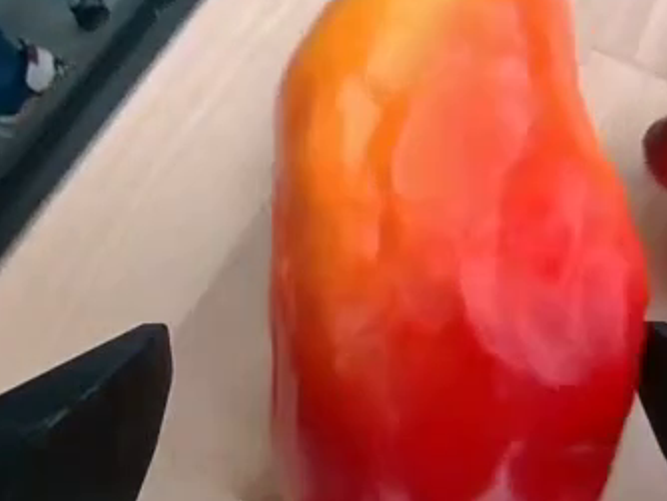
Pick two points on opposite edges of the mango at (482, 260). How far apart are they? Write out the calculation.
Actual size ≈ 5.5 cm
Edges: (272, 260), (644, 260)
Size in the image = 644 - 272 = 372 px
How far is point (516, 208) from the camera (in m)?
0.088
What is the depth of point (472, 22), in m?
0.097
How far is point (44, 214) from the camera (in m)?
0.149
